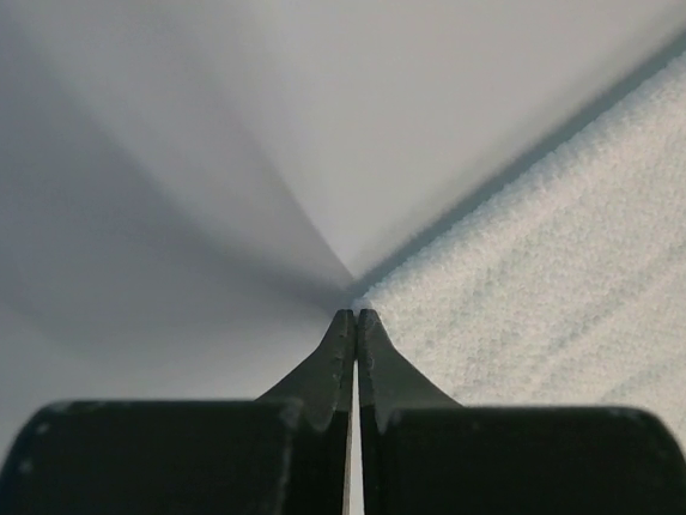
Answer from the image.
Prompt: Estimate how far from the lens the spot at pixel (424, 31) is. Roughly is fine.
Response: 5 inches or so.

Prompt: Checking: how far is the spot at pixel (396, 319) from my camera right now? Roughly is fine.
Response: About 6 inches from the camera.

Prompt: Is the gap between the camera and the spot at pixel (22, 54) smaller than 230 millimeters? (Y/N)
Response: Y

